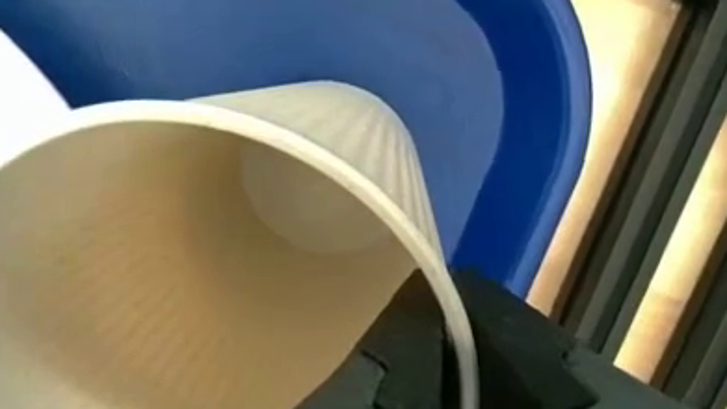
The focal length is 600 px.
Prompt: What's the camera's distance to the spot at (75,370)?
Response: Around 10.8 centimeters.

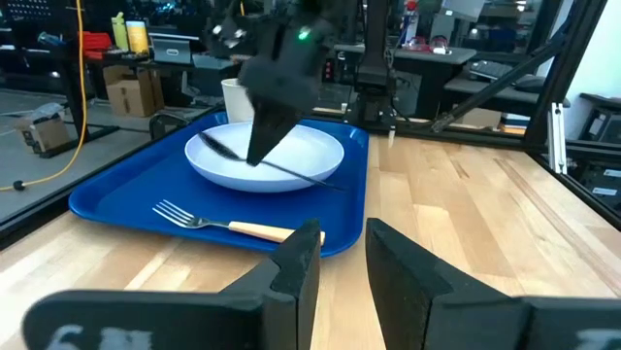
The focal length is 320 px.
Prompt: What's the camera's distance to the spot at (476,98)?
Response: Around 72.4 centimeters.

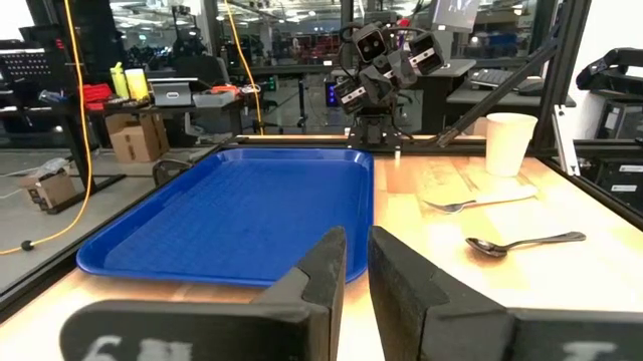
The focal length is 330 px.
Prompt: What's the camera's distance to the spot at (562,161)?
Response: Around 63.6 centimeters.

